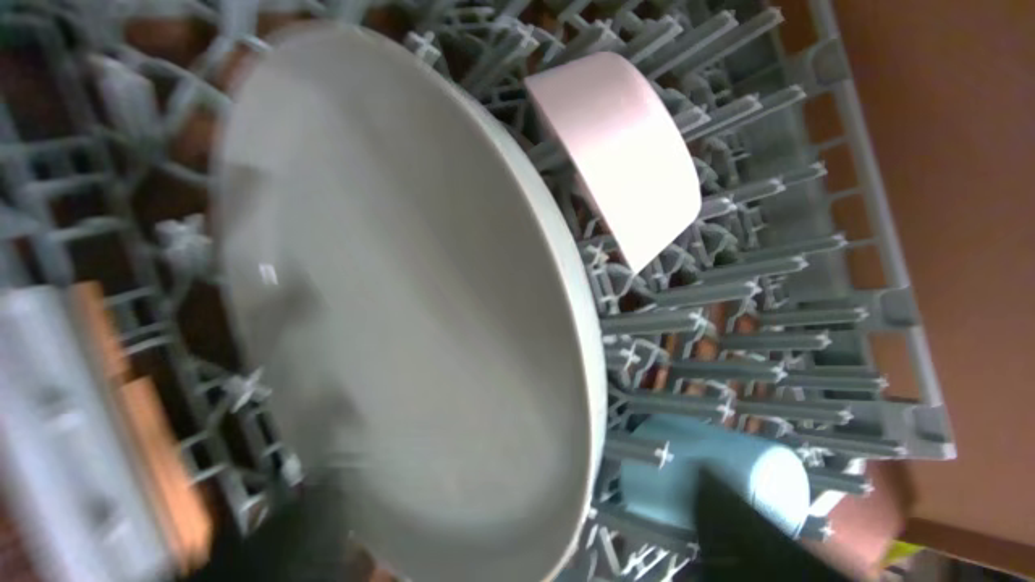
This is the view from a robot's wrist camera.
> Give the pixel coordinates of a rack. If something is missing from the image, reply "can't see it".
[841, 243]
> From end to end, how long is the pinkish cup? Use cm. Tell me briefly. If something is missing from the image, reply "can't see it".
I'd say 9.9 cm.
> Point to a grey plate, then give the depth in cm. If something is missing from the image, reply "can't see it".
[406, 291], 18.3 cm
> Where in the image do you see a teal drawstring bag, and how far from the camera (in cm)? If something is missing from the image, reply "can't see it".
can't see it
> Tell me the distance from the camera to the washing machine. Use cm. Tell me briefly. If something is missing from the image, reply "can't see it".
can't see it
